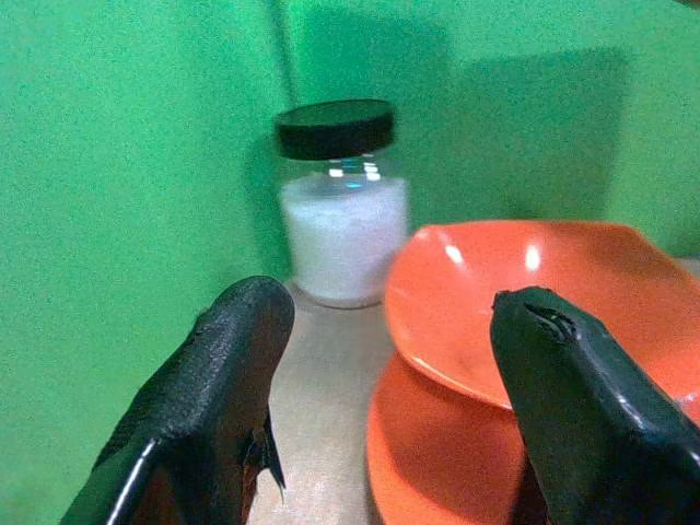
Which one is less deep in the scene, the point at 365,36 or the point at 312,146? The point at 312,146
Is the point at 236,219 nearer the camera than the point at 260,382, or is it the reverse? The point at 260,382
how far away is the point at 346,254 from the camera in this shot 36.7 cm
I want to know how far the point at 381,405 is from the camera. 27.5 cm
